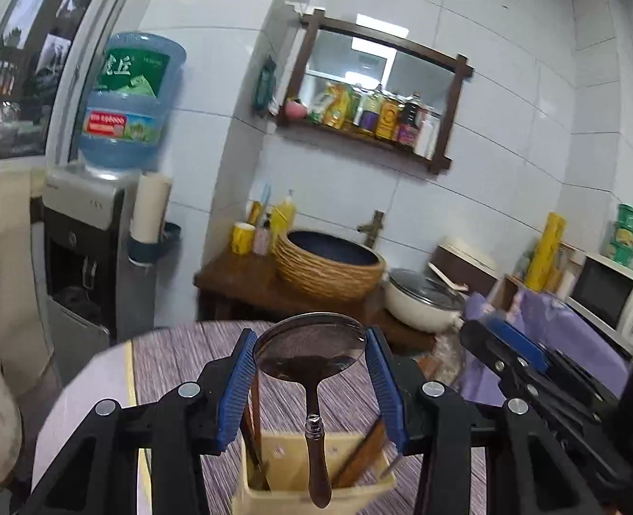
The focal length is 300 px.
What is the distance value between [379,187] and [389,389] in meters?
1.186

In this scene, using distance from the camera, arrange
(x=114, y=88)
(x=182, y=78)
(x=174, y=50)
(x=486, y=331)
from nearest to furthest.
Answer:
(x=486, y=331)
(x=114, y=88)
(x=174, y=50)
(x=182, y=78)

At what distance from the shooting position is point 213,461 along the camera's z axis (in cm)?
31.6

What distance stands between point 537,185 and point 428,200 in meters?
0.625

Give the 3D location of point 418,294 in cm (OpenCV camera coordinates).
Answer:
(30.7, 11.2, 84.6)

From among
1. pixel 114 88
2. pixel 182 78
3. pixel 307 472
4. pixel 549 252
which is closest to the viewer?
pixel 307 472

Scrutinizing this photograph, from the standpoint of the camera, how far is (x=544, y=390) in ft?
0.315

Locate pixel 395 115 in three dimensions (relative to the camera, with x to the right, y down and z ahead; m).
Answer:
(0.310, -0.552, 1.025)

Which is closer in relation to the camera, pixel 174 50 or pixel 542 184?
pixel 174 50

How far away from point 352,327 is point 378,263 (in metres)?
0.901

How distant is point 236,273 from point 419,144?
2.756 ft

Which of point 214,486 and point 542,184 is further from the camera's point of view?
point 542,184

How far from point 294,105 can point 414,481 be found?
1.186 metres

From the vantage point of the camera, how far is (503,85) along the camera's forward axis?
39.56 inches

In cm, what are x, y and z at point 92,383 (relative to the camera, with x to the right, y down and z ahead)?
(-35.9, 20.2, 33.9)

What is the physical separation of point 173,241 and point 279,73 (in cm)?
77.4

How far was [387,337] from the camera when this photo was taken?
2.815 ft

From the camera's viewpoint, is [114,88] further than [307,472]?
Yes

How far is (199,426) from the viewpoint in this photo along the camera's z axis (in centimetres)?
6.2

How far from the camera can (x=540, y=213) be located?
1167mm

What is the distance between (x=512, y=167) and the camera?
1.120 meters

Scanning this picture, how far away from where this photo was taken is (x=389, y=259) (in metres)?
1.275

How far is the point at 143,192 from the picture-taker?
620 millimetres
